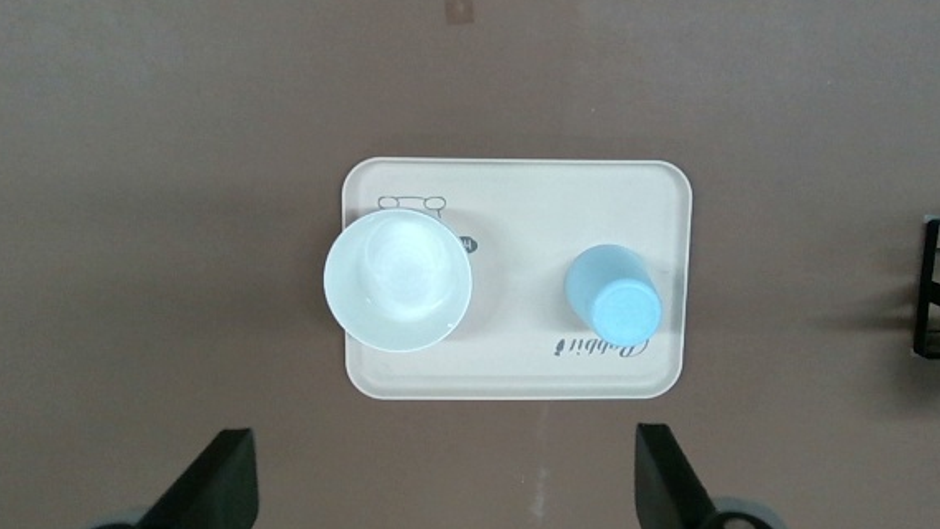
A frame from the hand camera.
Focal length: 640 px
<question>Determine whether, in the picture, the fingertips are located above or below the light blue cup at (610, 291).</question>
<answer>Below</answer>
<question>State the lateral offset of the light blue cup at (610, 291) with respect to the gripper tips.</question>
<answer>10.2 centimetres right</answer>
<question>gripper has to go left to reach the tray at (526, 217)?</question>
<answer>No</answer>
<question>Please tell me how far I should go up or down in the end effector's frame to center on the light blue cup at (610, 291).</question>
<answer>3.9 centimetres down</answer>
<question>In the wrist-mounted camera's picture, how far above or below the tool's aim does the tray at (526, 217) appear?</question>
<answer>0.7 centimetres up</answer>
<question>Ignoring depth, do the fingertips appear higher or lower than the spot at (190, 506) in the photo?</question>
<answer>Higher</answer>
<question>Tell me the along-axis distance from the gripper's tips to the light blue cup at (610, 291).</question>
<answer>32.3 centimetres</answer>
